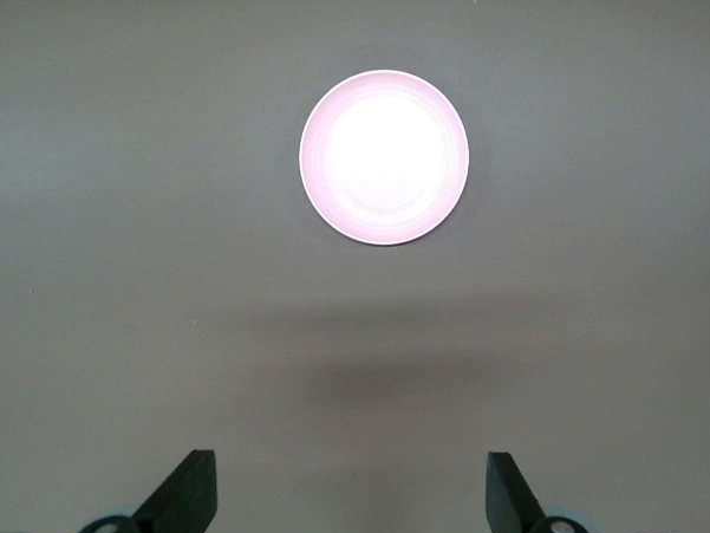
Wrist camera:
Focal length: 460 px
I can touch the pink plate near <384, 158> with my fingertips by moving one centimetre to the right, eighteen centimetres up and forty centimetres forward.
